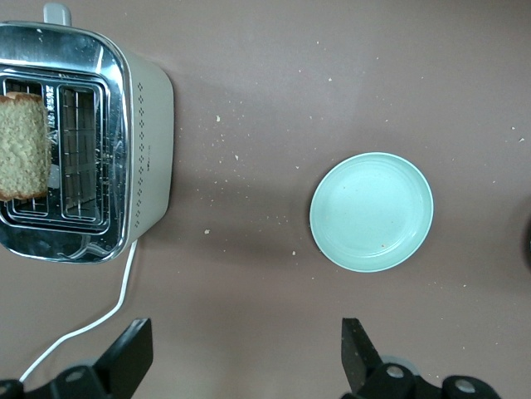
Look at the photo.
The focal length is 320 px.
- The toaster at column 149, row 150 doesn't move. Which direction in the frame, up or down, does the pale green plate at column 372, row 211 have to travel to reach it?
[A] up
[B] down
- A
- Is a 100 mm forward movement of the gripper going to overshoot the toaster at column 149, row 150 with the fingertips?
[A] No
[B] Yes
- A
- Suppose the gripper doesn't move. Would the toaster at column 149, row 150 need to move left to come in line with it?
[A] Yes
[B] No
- B
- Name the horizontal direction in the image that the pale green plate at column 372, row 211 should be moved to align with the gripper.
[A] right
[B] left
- B
